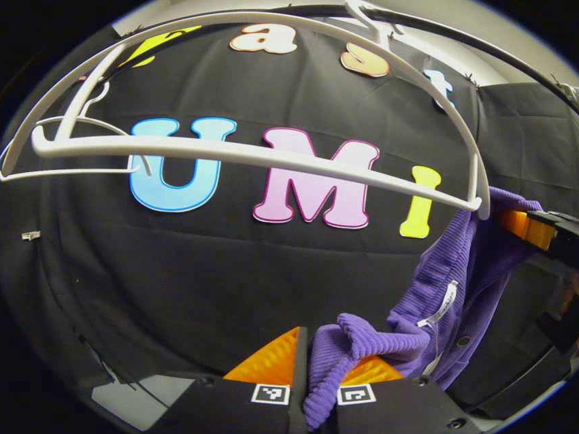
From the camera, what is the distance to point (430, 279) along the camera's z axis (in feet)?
0.47

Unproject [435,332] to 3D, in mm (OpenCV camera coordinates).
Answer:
(119, 110, 125)

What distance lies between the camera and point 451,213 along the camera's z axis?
0.63 m

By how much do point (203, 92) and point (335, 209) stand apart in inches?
21.42

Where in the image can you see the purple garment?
[348, 349]

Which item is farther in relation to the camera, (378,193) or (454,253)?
(378,193)

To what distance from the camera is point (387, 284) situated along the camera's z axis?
0.61 meters

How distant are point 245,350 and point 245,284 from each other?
0.29 m

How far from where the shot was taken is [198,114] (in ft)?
1.65

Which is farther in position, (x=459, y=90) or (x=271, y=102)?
(x=459, y=90)

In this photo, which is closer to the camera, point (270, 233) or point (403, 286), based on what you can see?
point (270, 233)

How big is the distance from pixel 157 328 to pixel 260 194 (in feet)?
1.97

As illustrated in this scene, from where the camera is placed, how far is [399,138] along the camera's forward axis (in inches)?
22.93

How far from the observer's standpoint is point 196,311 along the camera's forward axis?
21.04 inches

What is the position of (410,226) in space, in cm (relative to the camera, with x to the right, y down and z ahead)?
(37.6, 3.2, 60.3)

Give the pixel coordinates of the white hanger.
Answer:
[259, 156]

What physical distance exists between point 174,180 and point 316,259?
43.9 centimetres

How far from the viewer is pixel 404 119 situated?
22.87 inches

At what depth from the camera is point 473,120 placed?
0.61 meters
